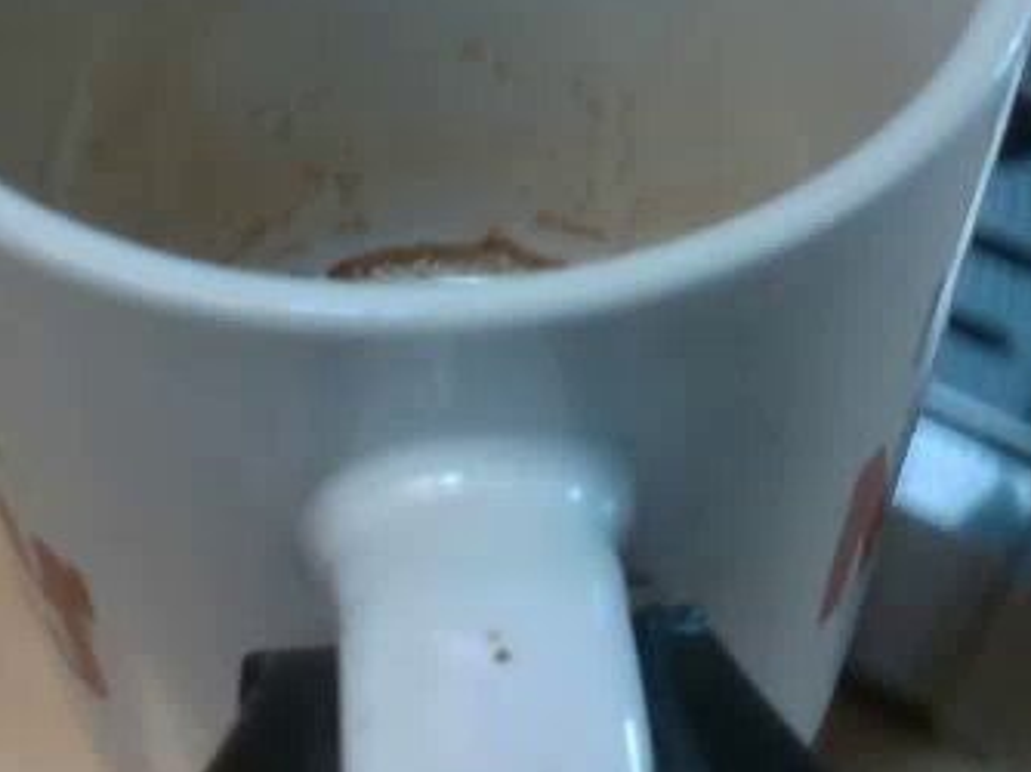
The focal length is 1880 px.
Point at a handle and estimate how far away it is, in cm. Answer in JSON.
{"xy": [495, 733], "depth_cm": 9.4}
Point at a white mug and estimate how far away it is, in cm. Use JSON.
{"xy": [415, 29], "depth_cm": 17.8}
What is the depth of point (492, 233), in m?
0.191
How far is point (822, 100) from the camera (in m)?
0.158
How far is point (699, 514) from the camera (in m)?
0.126
